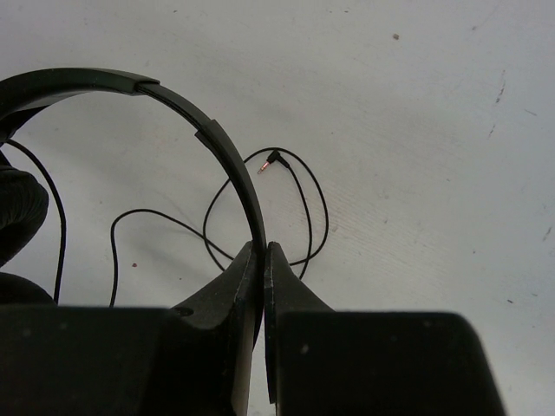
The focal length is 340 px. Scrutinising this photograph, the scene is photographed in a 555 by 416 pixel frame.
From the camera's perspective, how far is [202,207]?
333mm

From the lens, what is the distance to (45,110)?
14.16 inches

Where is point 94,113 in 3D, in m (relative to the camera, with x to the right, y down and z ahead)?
(-0.192, -0.104, 0.353)

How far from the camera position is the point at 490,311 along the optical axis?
11.73 inches

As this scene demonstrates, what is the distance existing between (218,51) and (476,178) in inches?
11.00

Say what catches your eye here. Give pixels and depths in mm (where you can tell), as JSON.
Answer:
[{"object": "padded earcup", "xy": [17, 212], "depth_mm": 137}, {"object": "loose cable", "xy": [324, 212]}]

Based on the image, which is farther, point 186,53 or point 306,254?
point 186,53

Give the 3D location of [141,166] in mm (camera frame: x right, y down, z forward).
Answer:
(-138, -47, 343)

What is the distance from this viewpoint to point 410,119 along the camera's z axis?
1.049ft

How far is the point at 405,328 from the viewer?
33mm

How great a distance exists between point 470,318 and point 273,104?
26.9 cm

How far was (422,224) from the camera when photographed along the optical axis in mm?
310

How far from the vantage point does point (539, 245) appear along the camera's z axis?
0.298 meters

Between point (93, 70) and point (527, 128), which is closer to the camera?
point (93, 70)

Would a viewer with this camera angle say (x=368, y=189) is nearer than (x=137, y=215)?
Yes

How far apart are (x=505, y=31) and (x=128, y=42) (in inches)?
14.77

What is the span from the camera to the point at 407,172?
316 millimetres

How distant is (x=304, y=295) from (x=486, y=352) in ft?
0.950
